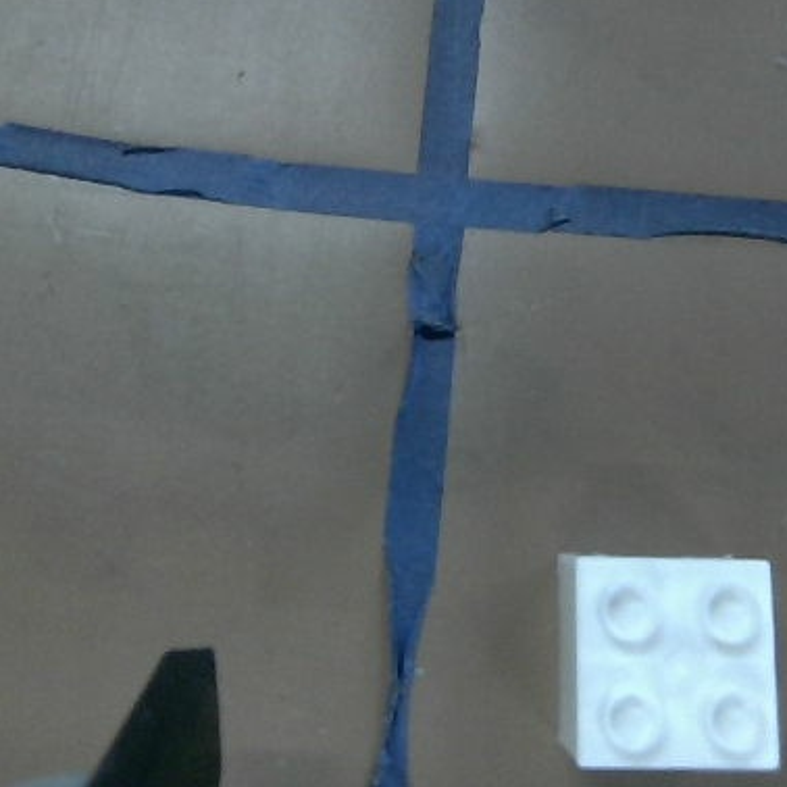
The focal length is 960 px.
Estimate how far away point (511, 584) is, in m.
0.177
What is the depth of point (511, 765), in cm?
17.0
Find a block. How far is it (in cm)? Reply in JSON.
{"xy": [669, 675], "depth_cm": 15.5}
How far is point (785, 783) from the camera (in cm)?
17.0
